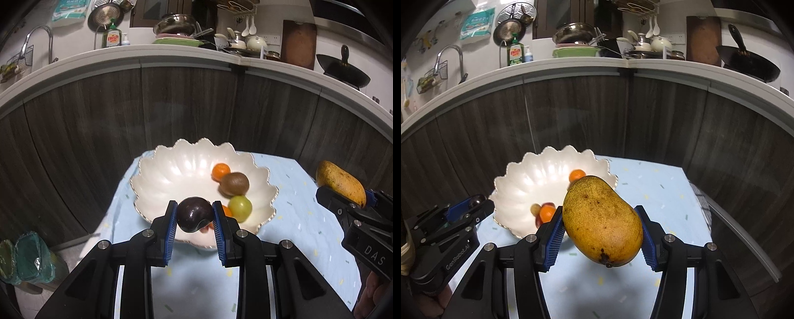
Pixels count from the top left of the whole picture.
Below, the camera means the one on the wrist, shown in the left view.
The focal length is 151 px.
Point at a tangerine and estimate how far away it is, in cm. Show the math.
Pixel: (221, 171)
Edges: (211, 177), (227, 165)
Apparent span = √((227 − 211)² + (177 − 165)²) = 20 px
Real span ≈ 4.8 cm
Depth = focal length × real span ÷ apparent span = 151 × 4.8 ÷ 20 = 36.2 cm
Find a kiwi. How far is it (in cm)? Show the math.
Pixel: (234, 184)
Edges: (219, 186), (249, 182)
Apparent span = √((249 − 219)² + (186 − 182)²) = 30 px
Real span ≈ 6.3 cm
Depth = focal length × real span ÷ apparent span = 151 × 6.3 ÷ 30 = 31.7 cm
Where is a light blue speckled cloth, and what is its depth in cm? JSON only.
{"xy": [301, 221], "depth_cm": 26.9}
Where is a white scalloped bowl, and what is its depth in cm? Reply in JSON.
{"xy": [167, 176], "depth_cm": 34.9}
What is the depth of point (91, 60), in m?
0.254
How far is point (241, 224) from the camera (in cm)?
25.7
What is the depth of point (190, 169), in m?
0.381
